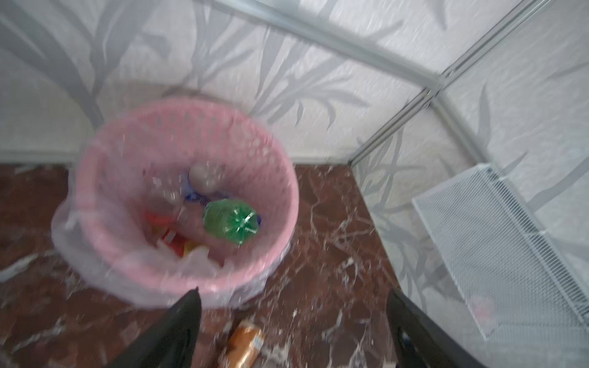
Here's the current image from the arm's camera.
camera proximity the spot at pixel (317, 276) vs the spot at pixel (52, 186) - The spot at pixel (52, 186)
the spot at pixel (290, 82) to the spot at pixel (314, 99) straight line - 0.09 m
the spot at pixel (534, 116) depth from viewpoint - 0.46 m
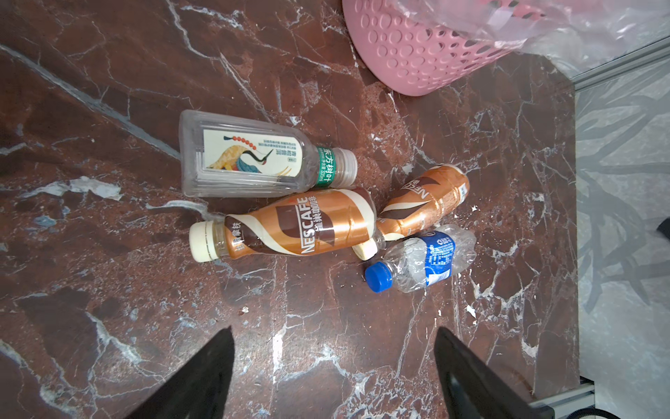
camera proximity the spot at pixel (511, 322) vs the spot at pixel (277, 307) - The spot at pixel (277, 307)
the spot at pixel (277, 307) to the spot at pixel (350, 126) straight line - 0.22 m
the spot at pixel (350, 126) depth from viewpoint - 0.30 m
